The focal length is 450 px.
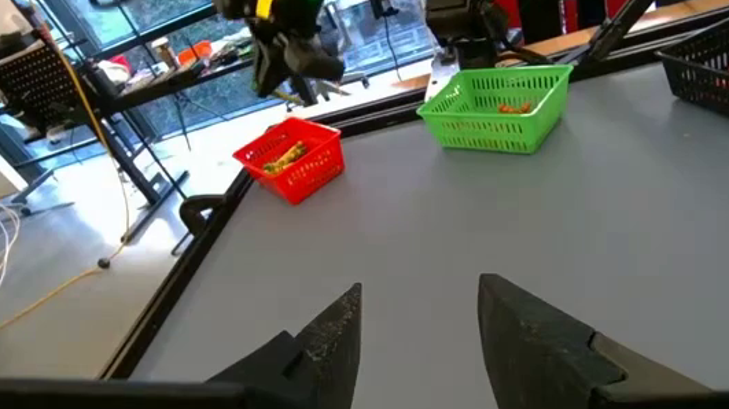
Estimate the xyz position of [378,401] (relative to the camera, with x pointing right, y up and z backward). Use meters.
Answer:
(0.010, -0.143, -0.316)

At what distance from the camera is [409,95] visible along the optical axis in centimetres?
70.8

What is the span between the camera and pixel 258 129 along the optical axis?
3.379m

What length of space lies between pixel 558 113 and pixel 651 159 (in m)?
0.124

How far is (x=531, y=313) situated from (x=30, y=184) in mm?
4711

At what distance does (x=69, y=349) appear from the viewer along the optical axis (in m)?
1.999

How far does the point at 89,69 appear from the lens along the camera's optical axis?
204.8cm

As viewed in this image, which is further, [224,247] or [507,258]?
[224,247]

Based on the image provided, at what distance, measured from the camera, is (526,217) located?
0.415 m

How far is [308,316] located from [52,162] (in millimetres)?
4282

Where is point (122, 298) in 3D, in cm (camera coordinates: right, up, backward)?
(-119.9, -46.7, -218.7)

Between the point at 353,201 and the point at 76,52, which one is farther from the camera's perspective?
the point at 76,52

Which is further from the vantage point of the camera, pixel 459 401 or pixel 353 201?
pixel 353 201

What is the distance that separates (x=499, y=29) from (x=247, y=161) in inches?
15.45

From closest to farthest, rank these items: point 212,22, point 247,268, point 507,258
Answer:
point 507,258
point 247,268
point 212,22

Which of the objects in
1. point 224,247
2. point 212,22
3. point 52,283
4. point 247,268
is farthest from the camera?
point 212,22

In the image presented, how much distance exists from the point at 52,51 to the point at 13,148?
7.657 ft

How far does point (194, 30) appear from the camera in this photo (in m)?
3.297

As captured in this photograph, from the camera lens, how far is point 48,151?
3.675m

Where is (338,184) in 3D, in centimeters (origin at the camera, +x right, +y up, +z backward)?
(-3.4, 2.6, -58.8)

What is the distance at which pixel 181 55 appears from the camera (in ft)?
7.182

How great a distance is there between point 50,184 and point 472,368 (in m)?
4.468

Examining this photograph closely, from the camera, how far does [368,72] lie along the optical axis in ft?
10.426
